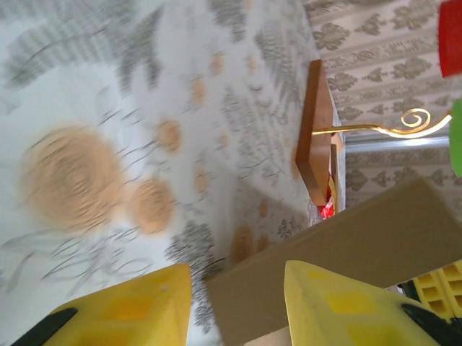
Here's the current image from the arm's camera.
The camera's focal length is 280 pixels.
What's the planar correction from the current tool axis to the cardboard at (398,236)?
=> right by 8.6 centimeters, then down by 2.3 centimeters
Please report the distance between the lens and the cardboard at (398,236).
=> 14.8 centimeters
